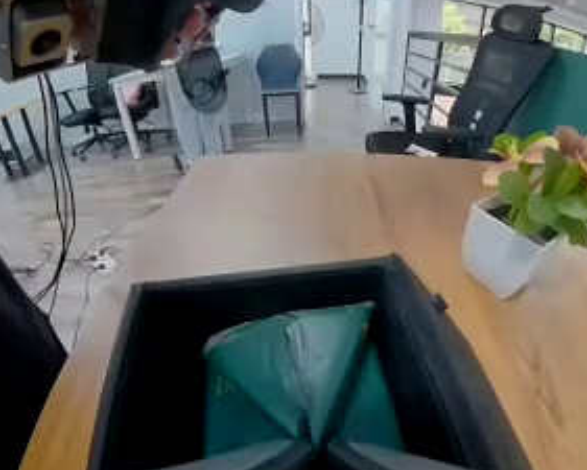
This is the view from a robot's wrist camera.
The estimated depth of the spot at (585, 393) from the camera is 15.2 cm.
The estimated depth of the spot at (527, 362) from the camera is 18.2 cm.
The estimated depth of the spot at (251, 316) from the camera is 14.5 cm.
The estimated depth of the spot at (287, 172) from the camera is 44.5 cm.
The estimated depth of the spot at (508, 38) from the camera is 110.8 cm.
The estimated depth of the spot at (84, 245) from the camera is 173.5 cm.
